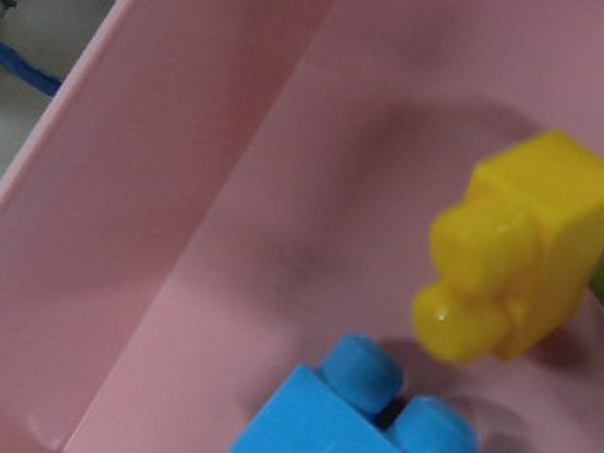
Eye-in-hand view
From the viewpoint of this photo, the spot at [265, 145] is 31.3 centimeters away.
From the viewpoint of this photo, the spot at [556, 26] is 29.8 centimeters away.
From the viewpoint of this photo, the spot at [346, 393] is 25.1 centimeters away.
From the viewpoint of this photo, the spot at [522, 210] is 21.3 centimeters away.
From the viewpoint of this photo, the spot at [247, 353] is 29.3 centimeters away.
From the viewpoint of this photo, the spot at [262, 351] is 29.2 centimeters away.
